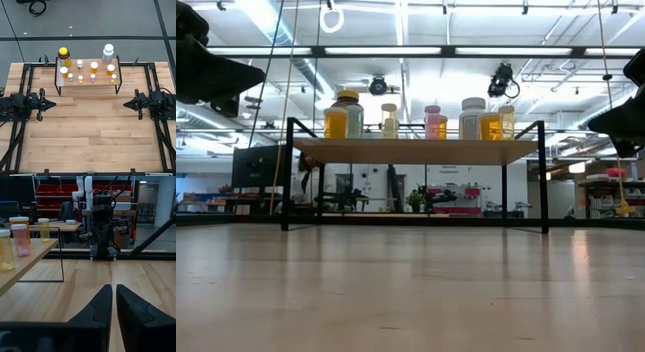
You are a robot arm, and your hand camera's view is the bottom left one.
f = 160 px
Side of the yellow vial @ <2, 249> with respect to the end effector: left or right? Answer: left
Estimate the left/right move needed to align the gripper with the pink vial @ <20, 239>. Answer: left by 16.8 cm
How much farther forward along the gripper's axis is the pink vial @ <20, 239> than the fingertips? Answer: 20.8 cm
How far in front of the end effector tip, along its axis, is the yellow vial @ <2, 249>? Answer: 13.3 cm
